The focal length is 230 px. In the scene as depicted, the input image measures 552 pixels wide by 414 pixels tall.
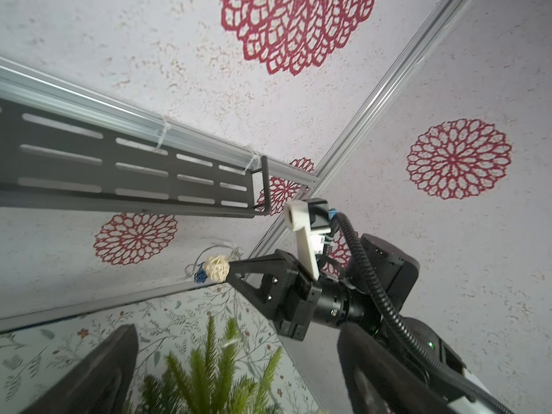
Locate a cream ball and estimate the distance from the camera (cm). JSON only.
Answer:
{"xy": [215, 268], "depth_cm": 25.5}

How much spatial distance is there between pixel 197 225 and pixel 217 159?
0.20m

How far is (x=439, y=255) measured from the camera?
587mm

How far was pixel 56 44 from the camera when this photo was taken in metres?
0.21

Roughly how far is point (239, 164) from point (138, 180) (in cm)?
20.5

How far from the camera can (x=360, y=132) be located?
2.208ft

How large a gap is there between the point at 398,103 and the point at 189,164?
0.56 meters

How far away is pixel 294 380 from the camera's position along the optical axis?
2.101 ft

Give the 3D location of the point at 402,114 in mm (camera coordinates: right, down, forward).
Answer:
(312, -220, 635)

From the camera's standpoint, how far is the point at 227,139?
44.1 cm

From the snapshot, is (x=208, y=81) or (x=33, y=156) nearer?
(x=33, y=156)

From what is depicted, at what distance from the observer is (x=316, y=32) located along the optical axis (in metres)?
0.41

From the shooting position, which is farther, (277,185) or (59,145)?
(277,185)

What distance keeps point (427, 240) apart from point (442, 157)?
0.598ft

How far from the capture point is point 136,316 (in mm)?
492

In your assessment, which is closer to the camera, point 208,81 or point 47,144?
point 47,144

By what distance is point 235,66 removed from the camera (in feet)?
1.16

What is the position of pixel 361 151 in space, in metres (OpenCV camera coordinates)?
(0.231, -0.145, 0.688)
